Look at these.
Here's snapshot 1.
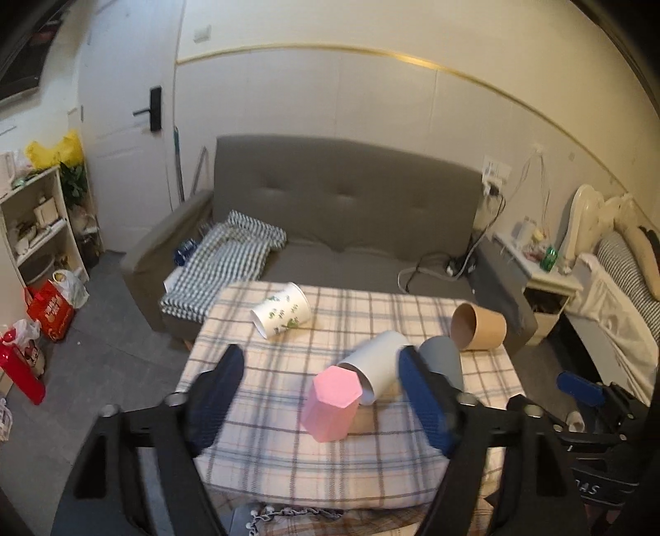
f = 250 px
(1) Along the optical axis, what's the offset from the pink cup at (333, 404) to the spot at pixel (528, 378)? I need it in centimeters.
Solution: 68.2cm
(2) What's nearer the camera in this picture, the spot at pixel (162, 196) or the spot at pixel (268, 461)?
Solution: the spot at pixel (268, 461)
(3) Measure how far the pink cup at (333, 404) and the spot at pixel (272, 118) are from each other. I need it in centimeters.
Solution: 109.6cm
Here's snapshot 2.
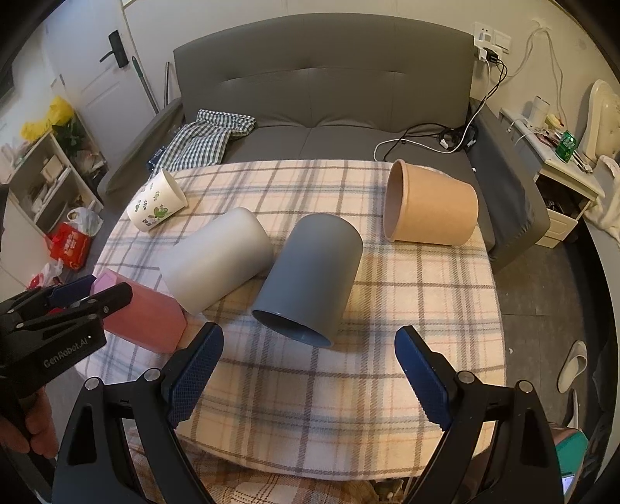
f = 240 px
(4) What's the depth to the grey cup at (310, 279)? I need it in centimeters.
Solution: 17.3cm
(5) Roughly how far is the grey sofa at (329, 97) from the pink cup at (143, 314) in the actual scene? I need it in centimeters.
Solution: 85.2cm
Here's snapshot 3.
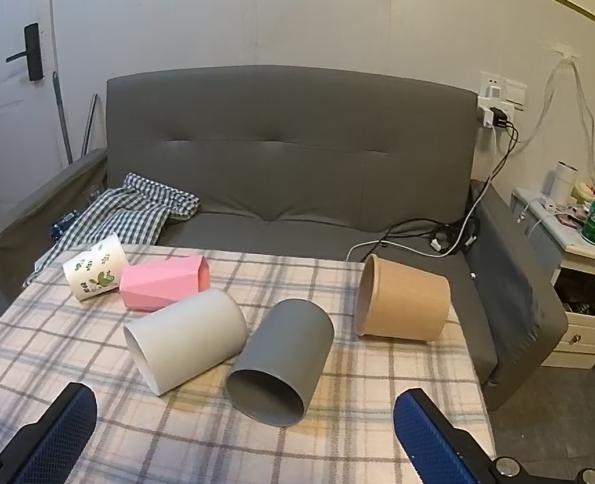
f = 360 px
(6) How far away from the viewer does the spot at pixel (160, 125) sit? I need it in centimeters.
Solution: 102.9cm
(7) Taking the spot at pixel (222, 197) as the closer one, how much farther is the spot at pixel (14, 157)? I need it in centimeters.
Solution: 20.2cm
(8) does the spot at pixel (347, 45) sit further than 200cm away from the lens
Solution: no
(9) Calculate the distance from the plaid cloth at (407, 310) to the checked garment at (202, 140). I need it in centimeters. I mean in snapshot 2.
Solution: 83.6cm
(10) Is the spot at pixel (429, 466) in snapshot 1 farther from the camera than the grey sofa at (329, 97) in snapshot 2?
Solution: no
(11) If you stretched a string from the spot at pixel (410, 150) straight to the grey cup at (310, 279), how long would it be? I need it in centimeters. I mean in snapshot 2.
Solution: 70.3cm
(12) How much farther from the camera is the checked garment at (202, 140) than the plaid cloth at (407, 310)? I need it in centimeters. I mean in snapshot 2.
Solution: 49.0cm
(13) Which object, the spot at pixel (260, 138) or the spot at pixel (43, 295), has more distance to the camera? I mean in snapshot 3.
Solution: the spot at pixel (260, 138)
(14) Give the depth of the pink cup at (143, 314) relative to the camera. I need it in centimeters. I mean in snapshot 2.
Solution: 16.8cm
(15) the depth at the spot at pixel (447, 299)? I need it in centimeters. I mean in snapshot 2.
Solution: 22.0cm
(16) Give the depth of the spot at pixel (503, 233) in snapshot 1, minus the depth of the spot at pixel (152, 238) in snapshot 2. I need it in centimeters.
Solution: 78.6cm
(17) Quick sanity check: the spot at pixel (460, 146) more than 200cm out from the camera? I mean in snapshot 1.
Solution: no
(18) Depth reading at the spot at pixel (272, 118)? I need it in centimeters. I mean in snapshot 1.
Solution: 91.6cm
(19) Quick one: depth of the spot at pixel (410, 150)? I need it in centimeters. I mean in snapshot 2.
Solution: 67.1cm
